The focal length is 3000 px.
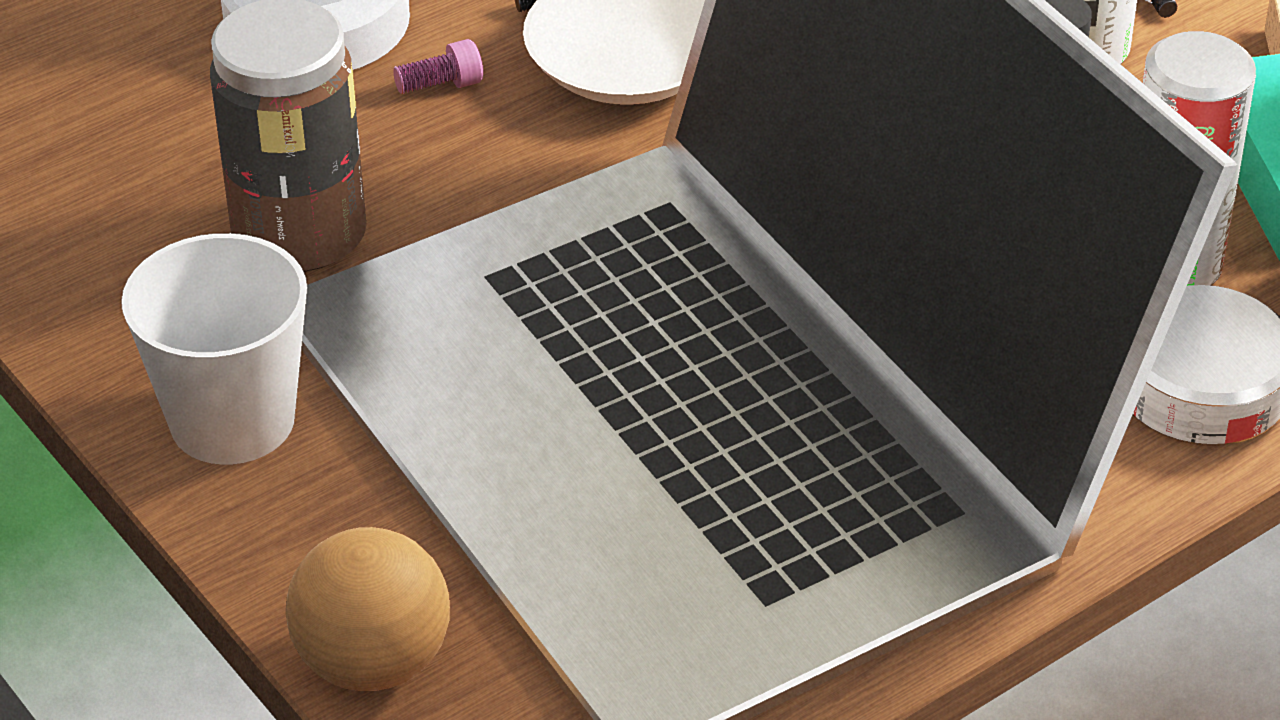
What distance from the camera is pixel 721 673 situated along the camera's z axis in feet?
4.365

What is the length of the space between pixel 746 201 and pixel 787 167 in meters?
0.041

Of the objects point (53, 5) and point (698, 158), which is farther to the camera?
point (53, 5)

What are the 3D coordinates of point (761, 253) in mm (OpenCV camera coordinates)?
(62, -55, 1535)

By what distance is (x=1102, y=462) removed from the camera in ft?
4.435

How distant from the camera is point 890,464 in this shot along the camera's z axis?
1.423 m

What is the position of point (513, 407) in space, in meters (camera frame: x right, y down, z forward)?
(-0.061, 0.023, 1.454)

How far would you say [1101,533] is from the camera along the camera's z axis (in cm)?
140.7

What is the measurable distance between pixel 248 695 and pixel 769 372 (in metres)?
0.903

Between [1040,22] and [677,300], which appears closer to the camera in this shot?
[1040,22]

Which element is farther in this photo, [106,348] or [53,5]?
[53,5]

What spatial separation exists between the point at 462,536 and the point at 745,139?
0.280 meters

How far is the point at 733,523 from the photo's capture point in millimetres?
1395

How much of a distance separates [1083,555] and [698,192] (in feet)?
1.002

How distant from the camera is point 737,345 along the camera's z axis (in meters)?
1.484

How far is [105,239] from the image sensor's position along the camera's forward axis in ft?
5.135

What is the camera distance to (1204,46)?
1459mm
